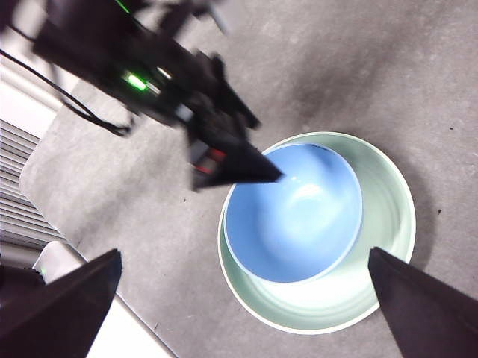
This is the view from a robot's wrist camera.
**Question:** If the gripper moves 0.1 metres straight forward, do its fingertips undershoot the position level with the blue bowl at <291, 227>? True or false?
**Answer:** True.

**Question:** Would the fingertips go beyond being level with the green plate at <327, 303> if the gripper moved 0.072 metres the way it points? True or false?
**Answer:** False.

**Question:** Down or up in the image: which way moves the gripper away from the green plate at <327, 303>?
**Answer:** Up.

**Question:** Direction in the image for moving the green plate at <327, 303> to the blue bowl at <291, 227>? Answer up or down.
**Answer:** Up.

